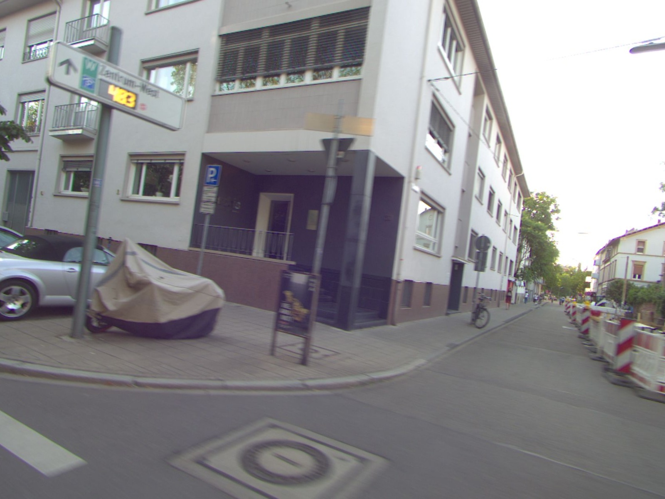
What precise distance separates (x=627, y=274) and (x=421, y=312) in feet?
194

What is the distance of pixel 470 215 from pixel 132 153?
1470 centimetres

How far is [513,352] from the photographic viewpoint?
10616mm

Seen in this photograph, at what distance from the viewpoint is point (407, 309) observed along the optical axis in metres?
13.1

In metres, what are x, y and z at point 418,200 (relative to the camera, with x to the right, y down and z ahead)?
(2.65, -1.45, 12.77)

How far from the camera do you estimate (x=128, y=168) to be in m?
13.7

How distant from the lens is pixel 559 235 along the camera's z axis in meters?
60.6

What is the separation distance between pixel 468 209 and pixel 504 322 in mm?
5698

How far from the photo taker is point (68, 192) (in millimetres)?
15495

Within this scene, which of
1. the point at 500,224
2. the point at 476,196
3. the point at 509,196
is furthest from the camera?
the point at 509,196

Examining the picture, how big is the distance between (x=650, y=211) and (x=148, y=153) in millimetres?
32883

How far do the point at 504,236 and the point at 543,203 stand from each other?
1284 inches

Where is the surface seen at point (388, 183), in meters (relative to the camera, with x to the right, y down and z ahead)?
(1.61, -1.82, 11.86)

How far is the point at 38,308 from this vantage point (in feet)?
21.7

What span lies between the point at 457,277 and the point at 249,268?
12.1 metres

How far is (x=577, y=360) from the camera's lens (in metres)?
10.7

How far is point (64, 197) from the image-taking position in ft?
49.7

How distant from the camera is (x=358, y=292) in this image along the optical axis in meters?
9.57

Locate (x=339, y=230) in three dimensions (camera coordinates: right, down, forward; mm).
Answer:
(206, -543, 12476)

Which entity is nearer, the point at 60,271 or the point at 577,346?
the point at 60,271

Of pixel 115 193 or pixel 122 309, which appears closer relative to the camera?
pixel 122 309

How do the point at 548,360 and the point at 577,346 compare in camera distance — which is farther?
the point at 577,346

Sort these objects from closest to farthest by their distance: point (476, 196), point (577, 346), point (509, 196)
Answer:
point (577, 346)
point (476, 196)
point (509, 196)
